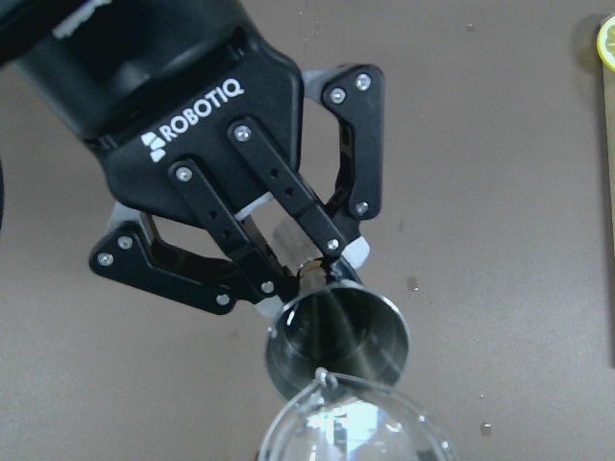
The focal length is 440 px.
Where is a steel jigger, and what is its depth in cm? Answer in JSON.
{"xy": [340, 327], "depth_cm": 16.3}
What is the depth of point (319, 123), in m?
0.38
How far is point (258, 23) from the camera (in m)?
0.38
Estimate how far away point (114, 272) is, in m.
0.16
